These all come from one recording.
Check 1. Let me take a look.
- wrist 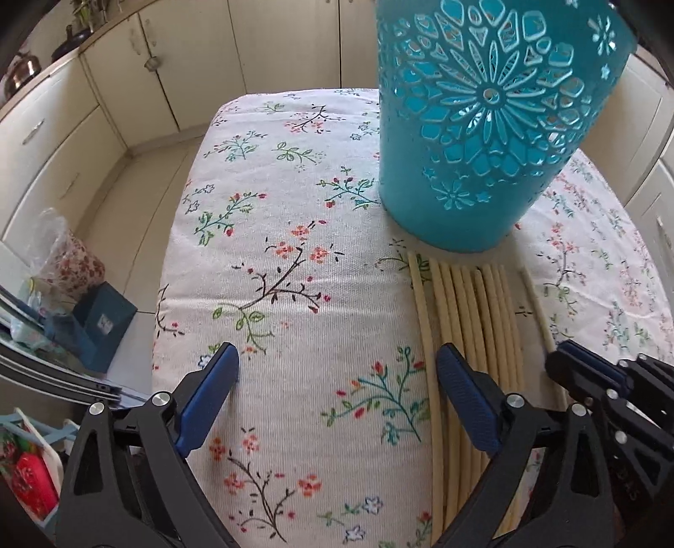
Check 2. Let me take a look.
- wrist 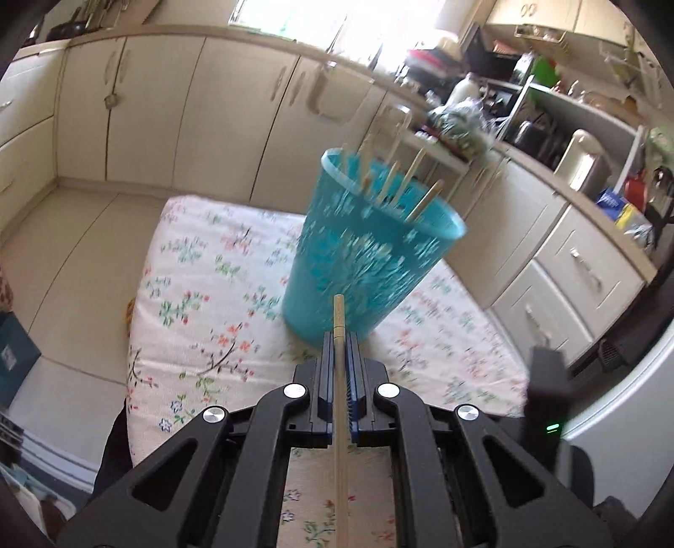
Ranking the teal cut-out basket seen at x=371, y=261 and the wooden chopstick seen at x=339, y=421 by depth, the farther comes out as the teal cut-out basket.
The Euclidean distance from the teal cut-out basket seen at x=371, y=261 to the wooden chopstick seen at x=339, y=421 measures 102 millimetres.
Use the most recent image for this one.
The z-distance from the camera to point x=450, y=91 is 1009 millimetres.
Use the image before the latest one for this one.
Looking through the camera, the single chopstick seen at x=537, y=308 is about 124 millimetres away.
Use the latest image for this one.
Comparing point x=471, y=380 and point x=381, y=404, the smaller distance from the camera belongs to point x=381, y=404.
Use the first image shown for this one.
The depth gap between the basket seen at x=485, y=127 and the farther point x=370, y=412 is 34 millimetres.
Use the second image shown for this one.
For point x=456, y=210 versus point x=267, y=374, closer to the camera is point x=267, y=374.
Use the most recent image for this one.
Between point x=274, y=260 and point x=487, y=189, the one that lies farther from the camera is point x=487, y=189.
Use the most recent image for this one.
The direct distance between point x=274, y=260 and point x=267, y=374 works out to 151 millimetres.
